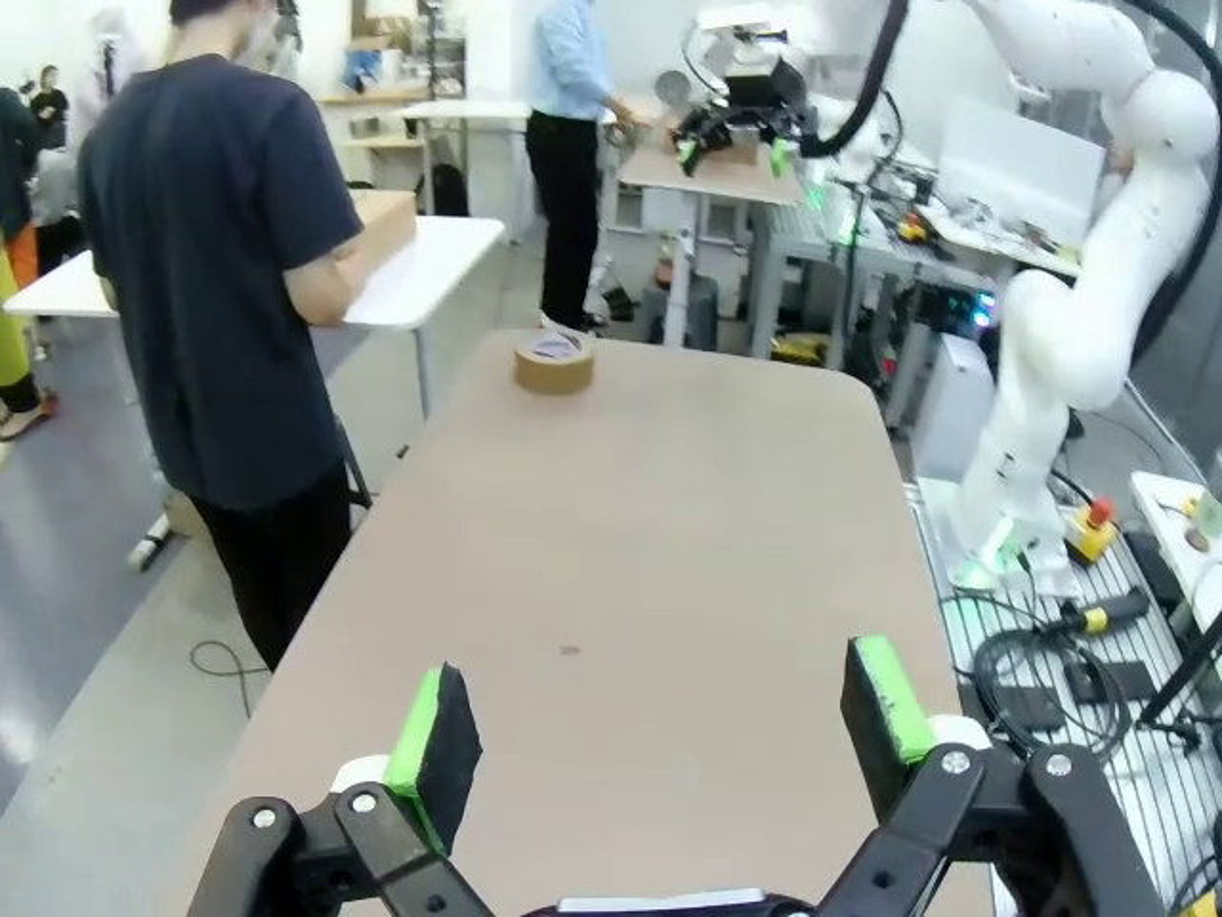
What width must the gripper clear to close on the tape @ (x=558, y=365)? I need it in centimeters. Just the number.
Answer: 10.4
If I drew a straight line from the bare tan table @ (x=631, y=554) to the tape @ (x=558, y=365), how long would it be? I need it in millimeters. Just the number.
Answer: 309
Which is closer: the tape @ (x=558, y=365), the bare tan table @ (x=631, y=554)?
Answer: bare tan table
